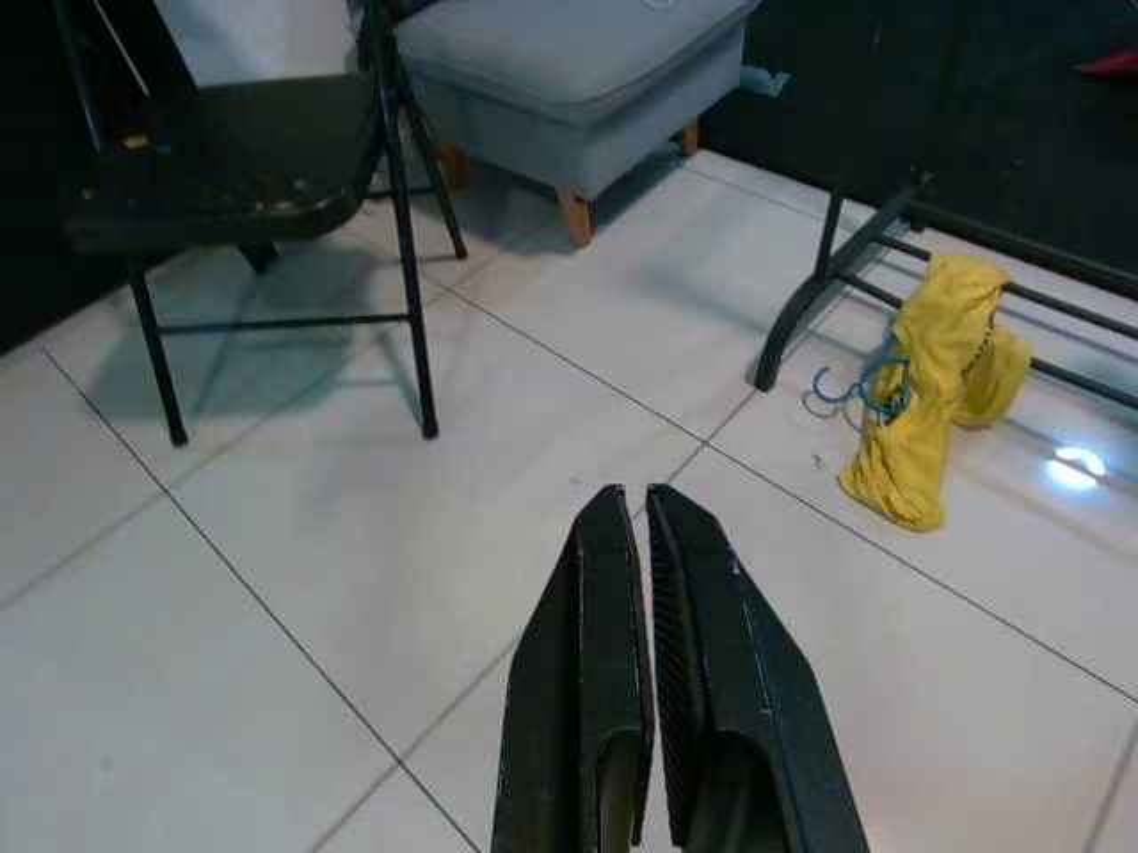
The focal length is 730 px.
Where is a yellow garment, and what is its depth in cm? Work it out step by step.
Pixel: (966, 368)
Edge pixels: (878, 511), (999, 269)
Span in the image = √((999 − 878)² + (511 − 269)²) = 271 px
True span ≈ 36.8 cm
Distance = focal length × true span / span in the image = 730 × 36.8 / 271 = 99.1 cm
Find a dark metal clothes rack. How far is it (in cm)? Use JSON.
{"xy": [886, 214], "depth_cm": 107.1}
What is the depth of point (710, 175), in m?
1.395
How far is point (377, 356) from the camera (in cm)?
116.1
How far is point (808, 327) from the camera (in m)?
1.127
